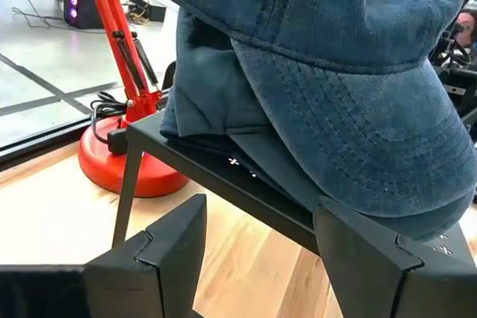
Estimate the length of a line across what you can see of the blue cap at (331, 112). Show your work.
Actual span ≈ 16.9 cm
Endpoints: (166, 112), (456, 112)
Span in pixels = 456 − 166 = 290 px
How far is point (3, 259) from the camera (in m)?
0.23
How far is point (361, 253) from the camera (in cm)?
7.3
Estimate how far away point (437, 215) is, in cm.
15.8
